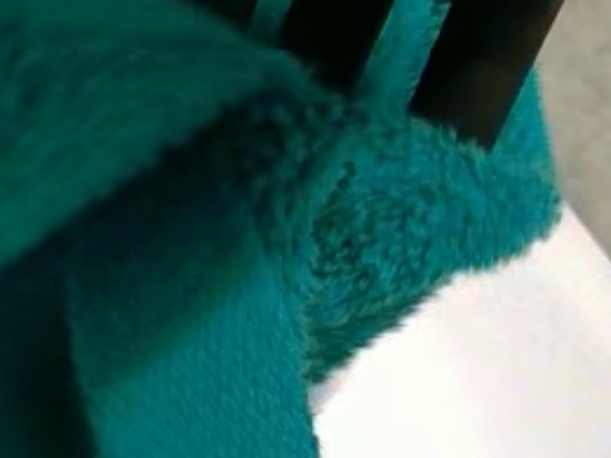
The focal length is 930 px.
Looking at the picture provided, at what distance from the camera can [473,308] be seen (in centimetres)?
33.7

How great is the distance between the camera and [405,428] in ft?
0.797

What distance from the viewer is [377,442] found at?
8.94 inches

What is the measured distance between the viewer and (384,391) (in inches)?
9.67

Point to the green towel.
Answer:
(153, 285)

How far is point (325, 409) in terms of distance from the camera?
21.6cm

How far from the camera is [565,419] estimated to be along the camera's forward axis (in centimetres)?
34.7
